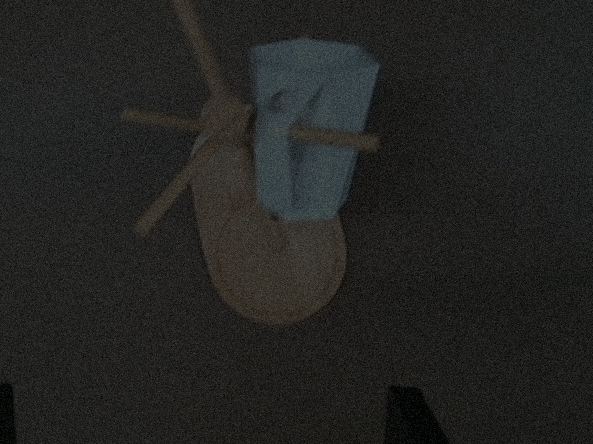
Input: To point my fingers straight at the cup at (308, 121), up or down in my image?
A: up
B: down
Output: A
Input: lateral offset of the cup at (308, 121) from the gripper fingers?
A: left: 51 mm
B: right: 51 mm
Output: B
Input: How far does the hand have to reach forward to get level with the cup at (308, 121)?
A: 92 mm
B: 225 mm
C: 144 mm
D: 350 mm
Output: B
